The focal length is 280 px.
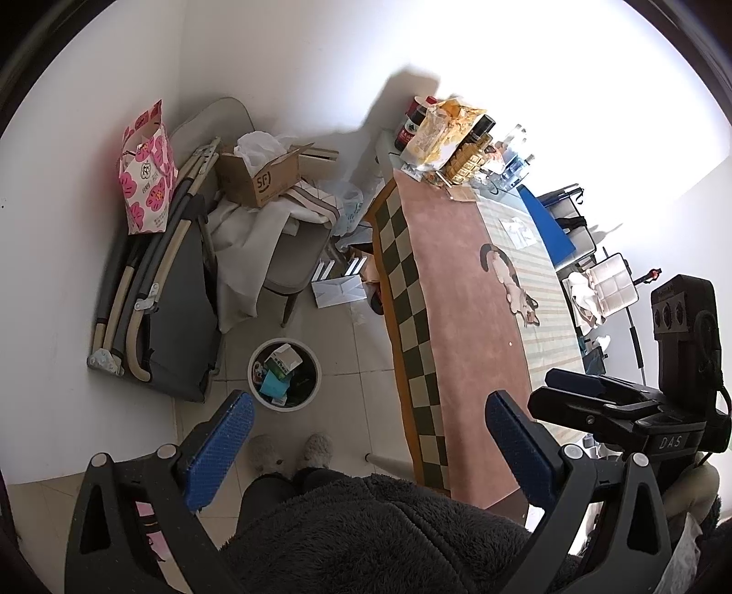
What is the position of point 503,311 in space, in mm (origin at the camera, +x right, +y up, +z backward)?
(372, -7, -713)

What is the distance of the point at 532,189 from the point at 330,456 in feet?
5.349

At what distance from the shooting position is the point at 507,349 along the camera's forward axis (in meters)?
0.668

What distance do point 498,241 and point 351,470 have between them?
106.7 centimetres

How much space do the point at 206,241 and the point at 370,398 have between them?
36.87 inches

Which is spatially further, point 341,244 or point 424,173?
point 341,244

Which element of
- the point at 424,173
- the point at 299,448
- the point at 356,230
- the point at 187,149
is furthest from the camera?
the point at 356,230

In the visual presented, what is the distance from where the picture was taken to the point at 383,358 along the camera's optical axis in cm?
132.6

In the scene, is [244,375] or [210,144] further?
[244,375]

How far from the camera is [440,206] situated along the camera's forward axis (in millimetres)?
773

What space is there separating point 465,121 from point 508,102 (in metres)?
0.327

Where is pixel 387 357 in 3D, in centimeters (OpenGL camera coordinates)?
(9.1, -23.0, -133.9)

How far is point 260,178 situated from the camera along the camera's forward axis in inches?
25.27

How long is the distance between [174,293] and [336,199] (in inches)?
22.98

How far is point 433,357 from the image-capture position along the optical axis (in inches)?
22.68

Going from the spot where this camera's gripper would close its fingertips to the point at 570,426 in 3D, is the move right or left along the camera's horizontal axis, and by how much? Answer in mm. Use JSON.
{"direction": "right", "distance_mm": 105}

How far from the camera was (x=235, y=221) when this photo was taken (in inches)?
27.96

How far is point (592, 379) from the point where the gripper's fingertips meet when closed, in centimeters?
19.8

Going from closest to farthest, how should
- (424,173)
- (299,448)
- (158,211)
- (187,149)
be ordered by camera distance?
(158,211)
(187,149)
(424,173)
(299,448)

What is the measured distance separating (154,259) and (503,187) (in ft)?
3.981

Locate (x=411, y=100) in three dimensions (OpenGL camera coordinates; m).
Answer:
(0.143, 0.697, -0.744)

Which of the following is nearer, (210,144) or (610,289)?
(210,144)

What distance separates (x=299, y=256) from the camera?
86.5 cm

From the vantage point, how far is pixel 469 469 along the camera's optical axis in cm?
50.1

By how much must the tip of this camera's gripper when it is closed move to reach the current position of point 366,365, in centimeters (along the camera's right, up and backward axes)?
(-0.9, -22.6, -115.2)

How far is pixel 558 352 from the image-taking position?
77.0 centimetres

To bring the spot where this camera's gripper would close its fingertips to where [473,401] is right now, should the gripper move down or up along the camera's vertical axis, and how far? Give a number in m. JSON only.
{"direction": "down", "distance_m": 0.168}
